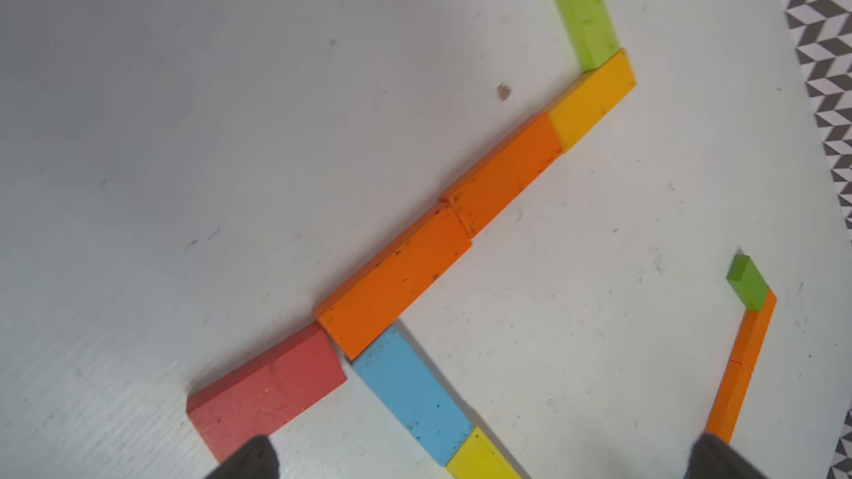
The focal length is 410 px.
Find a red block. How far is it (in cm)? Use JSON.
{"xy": [265, 393], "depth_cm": 19.0}
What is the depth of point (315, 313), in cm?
20.4
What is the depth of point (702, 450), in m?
0.088
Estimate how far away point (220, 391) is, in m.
0.180
